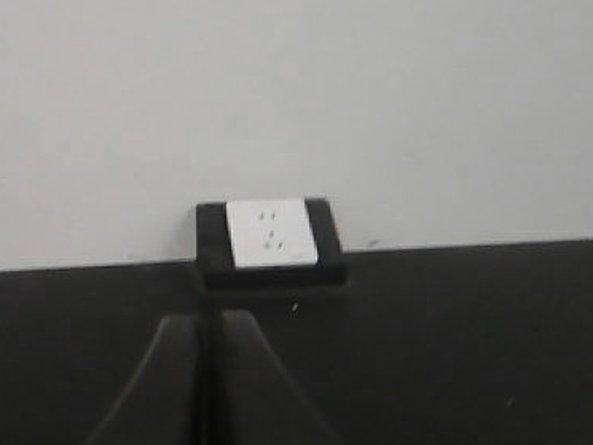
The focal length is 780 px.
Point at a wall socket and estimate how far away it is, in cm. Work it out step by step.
Position in the image: (271, 228)
Edge pixels: (230, 235), (311, 230)
Size in the image = sqrt((311 - 230)**2 + (235 - 230)**2) = 81 px
Physical size ~ 8.7 cm
Depth = focal length * physical size / size in the image = 780 * 8.7 / 81 = 83.8 cm
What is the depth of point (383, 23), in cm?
82.0
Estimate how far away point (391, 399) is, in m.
0.618
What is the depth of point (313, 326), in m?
0.733
